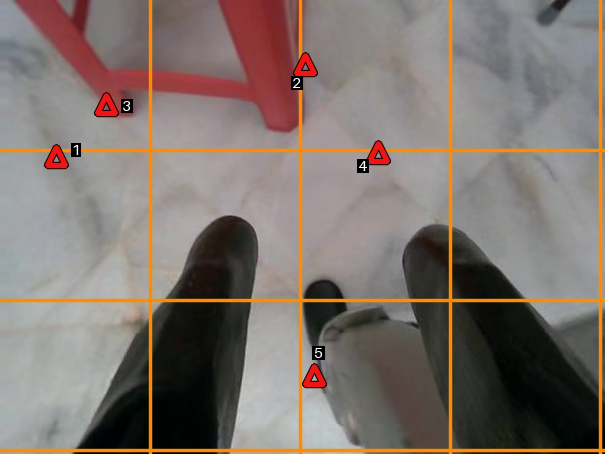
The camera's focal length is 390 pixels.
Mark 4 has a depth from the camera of 26.1 in.
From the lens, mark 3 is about 23.9 in away.
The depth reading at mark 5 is 25.0 in.
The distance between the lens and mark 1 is 25.5 in.
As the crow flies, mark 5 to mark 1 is 22.6 in.
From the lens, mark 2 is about 26.2 in away.
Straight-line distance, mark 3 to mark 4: 17.8 in.
